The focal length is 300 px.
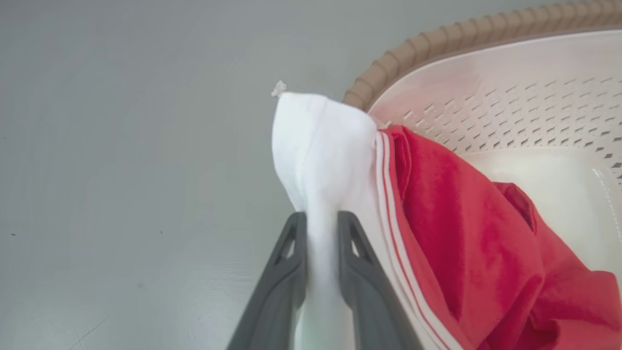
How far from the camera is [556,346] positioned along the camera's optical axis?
0.143 m

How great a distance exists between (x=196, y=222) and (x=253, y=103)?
0.113 m

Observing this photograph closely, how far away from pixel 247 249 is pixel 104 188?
0.434 ft

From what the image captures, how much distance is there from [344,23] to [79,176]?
270 millimetres

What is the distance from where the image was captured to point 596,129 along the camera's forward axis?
0.180m

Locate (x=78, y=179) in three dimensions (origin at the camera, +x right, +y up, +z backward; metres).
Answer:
(-0.198, -0.004, -0.255)

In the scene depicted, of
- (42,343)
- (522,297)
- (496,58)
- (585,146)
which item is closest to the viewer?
(496,58)

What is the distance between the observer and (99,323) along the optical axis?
238 millimetres

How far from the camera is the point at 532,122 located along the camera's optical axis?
17.5cm

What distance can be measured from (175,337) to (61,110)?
0.221 metres

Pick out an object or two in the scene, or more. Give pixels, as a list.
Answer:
- red cloth (473, 259)

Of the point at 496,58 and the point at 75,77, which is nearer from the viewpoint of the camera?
the point at 496,58

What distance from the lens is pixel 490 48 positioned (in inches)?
4.42

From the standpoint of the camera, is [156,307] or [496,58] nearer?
[496,58]

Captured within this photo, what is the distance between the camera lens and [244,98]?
264 millimetres

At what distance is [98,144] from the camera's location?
0.850 feet

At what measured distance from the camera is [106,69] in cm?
26.9

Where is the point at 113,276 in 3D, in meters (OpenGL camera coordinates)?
(-0.161, -0.083, -0.243)
